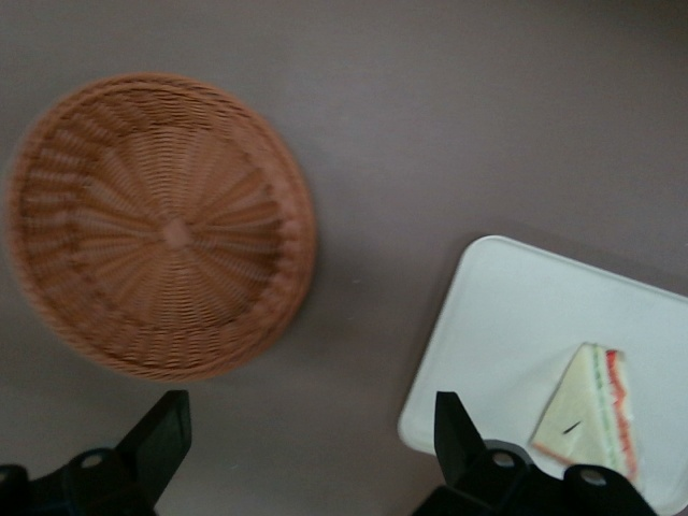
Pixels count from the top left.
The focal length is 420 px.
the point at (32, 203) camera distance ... 15.7in
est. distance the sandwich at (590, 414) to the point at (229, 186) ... 17.2in
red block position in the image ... not visible
